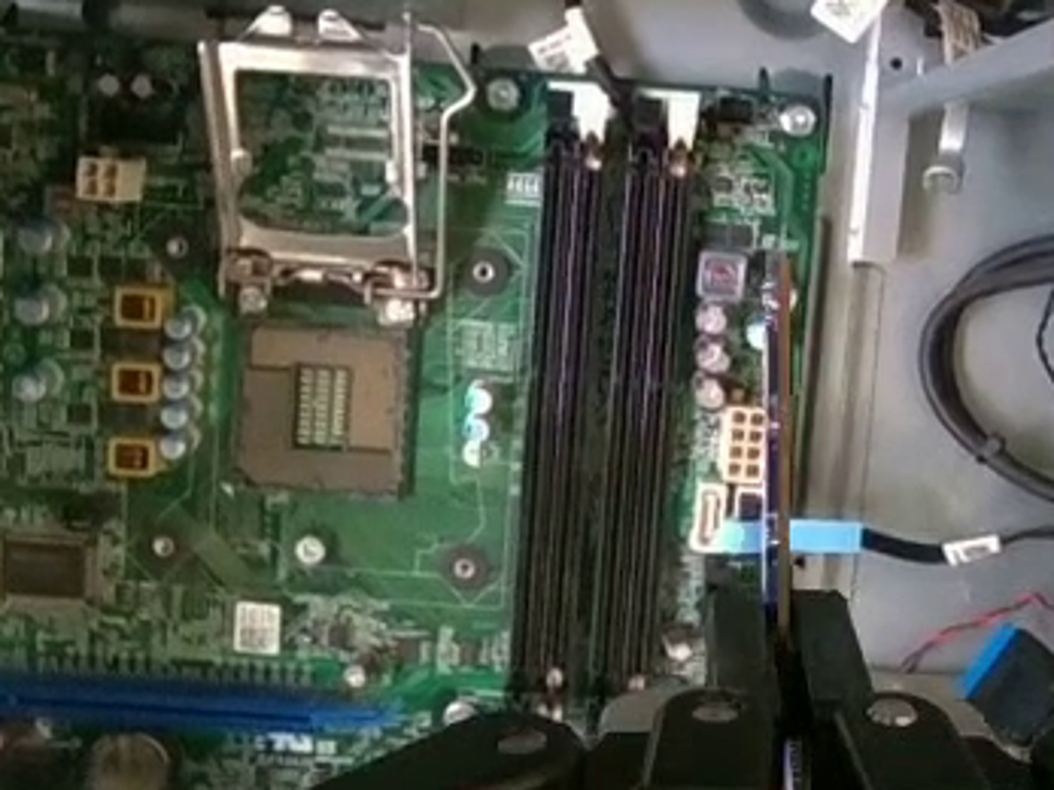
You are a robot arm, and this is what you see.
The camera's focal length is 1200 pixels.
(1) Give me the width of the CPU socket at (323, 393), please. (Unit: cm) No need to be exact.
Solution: 4 cm or so.
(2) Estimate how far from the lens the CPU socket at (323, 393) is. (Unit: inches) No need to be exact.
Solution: Looks like 12 in.
